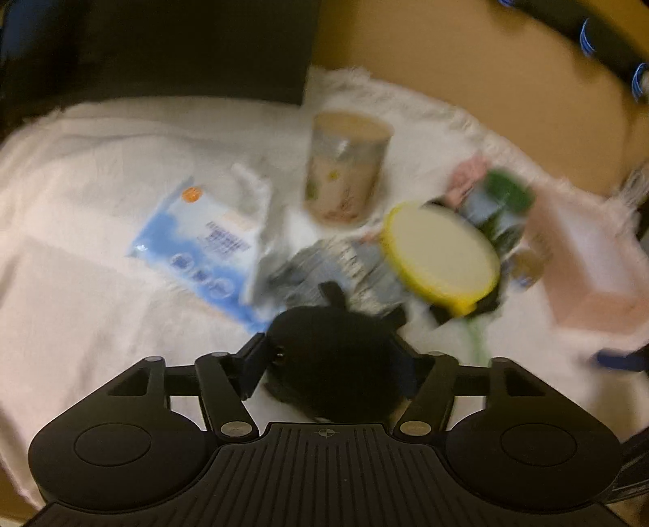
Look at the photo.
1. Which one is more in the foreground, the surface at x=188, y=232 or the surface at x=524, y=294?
The surface at x=188, y=232.
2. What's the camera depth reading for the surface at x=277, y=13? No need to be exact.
9 inches.
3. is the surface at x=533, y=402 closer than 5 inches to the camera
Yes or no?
Yes.
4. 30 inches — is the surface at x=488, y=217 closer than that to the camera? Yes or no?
Yes.
